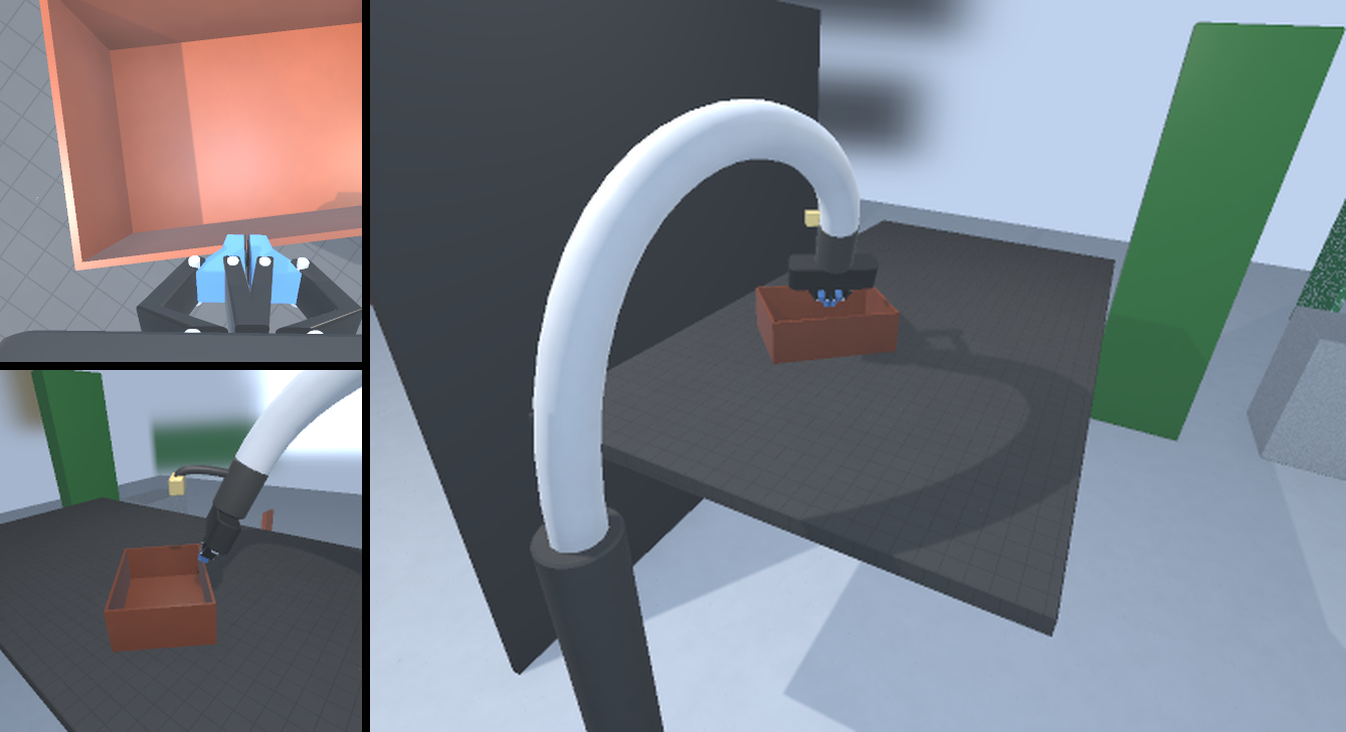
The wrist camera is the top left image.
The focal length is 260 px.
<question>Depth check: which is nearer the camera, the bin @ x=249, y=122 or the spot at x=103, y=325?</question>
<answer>The bin @ x=249, y=122.</answer>
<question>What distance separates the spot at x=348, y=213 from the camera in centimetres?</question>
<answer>Approximately 17.1 cm.</answer>
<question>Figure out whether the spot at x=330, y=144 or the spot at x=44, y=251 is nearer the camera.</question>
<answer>The spot at x=330, y=144.</answer>
